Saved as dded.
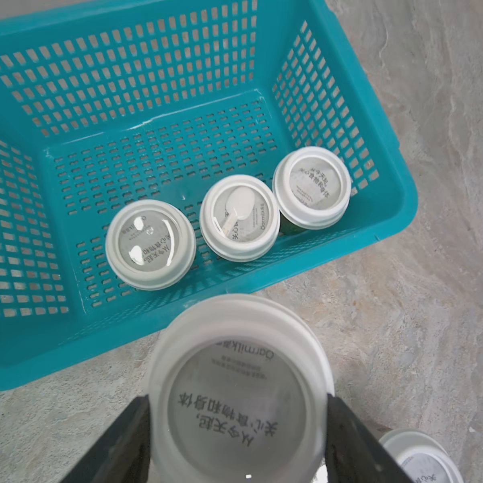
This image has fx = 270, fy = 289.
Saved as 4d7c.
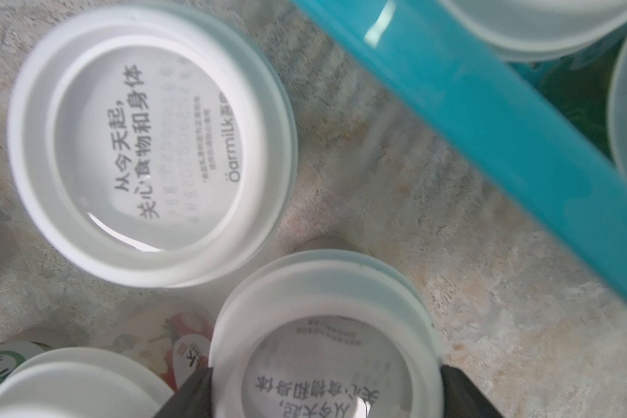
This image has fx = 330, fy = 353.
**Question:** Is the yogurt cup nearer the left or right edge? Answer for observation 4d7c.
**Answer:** Left.

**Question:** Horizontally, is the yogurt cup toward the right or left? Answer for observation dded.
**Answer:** Left.

